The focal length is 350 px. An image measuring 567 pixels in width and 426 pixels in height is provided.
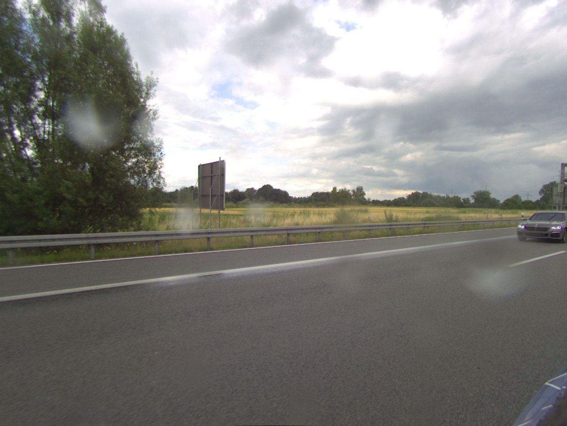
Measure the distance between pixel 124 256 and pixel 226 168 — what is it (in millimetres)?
7332

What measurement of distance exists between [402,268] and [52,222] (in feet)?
34.7

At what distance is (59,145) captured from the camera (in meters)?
10.6

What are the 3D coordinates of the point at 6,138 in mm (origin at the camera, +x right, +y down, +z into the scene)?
(-9600, -2473, 11933)

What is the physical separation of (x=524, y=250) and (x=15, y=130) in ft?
62.1

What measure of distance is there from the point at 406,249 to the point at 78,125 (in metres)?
12.1

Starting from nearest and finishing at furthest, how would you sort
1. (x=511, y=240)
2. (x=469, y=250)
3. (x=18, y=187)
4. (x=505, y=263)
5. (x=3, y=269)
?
(x=3, y=269) → (x=505, y=263) → (x=18, y=187) → (x=469, y=250) → (x=511, y=240)

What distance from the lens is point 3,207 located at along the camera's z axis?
10639 mm

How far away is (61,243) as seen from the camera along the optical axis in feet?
33.1

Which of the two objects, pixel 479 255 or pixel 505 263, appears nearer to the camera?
pixel 505 263

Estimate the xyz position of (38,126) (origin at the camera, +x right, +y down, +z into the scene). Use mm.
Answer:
(-9117, -3095, 12789)

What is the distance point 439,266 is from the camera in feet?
30.5

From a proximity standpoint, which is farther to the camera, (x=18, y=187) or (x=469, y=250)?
(x=469, y=250)

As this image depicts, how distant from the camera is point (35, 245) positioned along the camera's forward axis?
967cm

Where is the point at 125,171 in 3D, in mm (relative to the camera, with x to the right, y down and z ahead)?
(-6046, -1514, 13306)

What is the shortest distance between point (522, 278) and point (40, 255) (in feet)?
41.7

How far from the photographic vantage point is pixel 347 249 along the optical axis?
42.1 ft

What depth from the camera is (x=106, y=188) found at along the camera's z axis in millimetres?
12152

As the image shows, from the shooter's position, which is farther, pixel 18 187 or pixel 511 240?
pixel 511 240

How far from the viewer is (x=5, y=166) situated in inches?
389

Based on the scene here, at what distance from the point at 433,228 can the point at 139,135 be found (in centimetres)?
2100

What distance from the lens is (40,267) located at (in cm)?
864

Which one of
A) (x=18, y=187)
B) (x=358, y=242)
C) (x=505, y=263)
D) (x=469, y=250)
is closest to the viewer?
(x=505, y=263)
